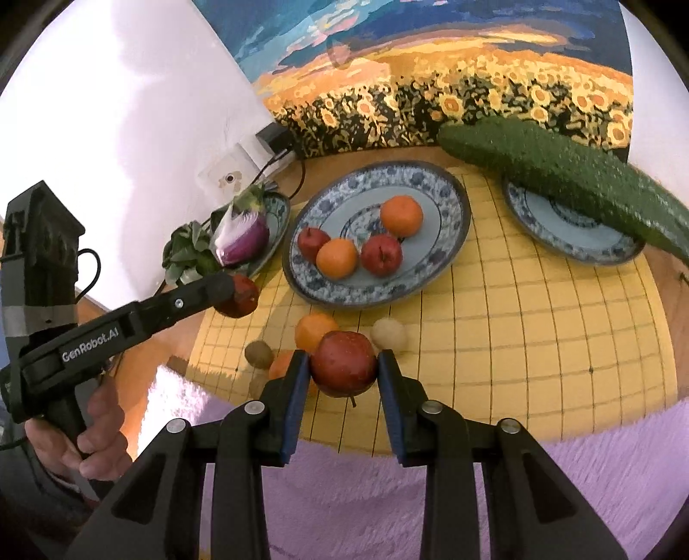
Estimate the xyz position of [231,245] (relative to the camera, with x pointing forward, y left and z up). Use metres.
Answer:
(0.249, 0.115, 0.044)

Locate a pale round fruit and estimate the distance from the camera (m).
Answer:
(388, 335), 0.163 m

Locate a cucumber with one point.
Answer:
(560, 172)

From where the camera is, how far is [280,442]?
2.62 inches

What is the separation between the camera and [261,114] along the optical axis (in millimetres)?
356

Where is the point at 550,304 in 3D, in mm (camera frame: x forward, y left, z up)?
(140, -140, -11)

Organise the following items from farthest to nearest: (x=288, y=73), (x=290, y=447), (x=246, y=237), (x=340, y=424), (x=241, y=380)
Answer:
1. (x=288, y=73)
2. (x=246, y=237)
3. (x=241, y=380)
4. (x=340, y=424)
5. (x=290, y=447)

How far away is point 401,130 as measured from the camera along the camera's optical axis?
293mm

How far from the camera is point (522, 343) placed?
0.139m

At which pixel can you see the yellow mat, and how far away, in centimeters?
(516,344), 14.0 centimeters

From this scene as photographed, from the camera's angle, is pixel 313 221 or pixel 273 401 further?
pixel 313 221

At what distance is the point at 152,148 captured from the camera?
0.967 feet

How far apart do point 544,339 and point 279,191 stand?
1.303 feet

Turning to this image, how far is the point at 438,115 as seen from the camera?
0.813 feet

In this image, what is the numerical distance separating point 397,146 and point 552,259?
0.252 meters

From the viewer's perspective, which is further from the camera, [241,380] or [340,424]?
[241,380]

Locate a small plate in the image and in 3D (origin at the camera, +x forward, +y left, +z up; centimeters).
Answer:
(560, 232), at (15.4, -16.9, 4.4)

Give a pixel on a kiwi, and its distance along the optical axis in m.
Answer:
(258, 353), 0.205 m

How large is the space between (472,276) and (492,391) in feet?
0.278

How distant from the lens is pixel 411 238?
0.705 feet

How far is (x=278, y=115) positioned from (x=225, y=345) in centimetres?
35.3

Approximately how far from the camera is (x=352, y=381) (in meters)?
0.108
